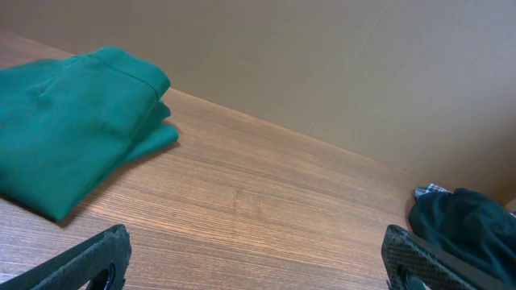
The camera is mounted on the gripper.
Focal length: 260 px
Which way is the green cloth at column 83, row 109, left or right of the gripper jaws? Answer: Left, that's it.
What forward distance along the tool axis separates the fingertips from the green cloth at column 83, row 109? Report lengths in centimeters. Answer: The green cloth at column 83, row 109 is 21.6 cm ahead.
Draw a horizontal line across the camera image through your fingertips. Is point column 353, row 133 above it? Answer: Yes.
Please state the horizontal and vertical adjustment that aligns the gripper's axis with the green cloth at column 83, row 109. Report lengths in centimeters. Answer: Go 20.2 cm to the left and 2.3 cm down.
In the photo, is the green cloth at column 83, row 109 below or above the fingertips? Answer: The green cloth at column 83, row 109 appears above the fingertips in the photo.
